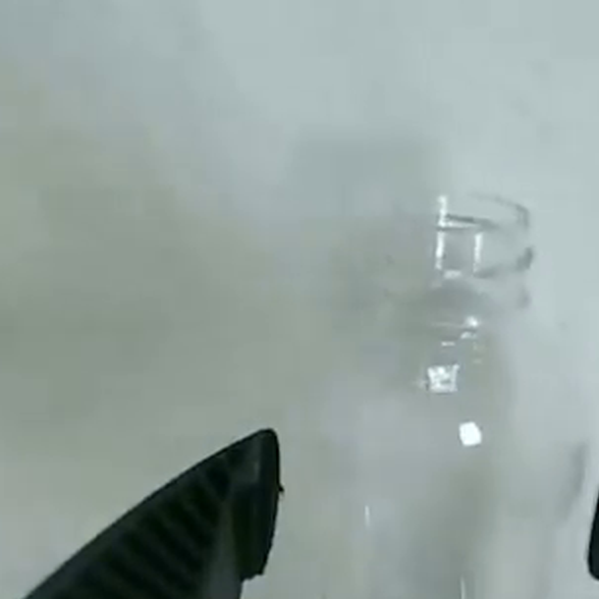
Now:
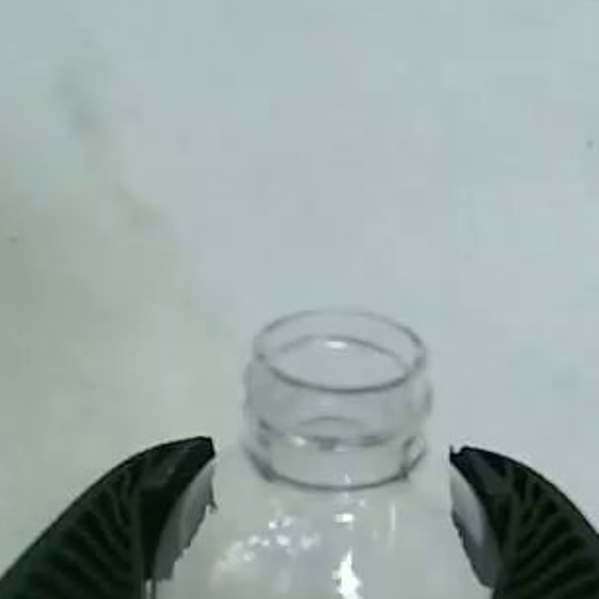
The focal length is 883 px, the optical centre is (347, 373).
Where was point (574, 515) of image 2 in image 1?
on the gripper
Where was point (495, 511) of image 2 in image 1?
on the gripper
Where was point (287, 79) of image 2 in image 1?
out of view
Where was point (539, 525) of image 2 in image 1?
on the gripper
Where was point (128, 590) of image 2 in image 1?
on the gripper
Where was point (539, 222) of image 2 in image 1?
out of view
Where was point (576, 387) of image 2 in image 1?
out of view
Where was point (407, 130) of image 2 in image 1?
out of view
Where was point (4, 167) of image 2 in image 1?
out of view
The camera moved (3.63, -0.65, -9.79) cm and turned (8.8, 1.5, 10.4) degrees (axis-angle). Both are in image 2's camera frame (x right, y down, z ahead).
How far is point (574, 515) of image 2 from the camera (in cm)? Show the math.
Same point in image 1: it moves with the camera, so can't triangulate
Depth ≈ 11.4 cm
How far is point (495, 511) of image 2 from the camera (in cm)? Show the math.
Same point in image 1: it moves with the camera, so can't triangulate
Depth ≈ 11.7 cm
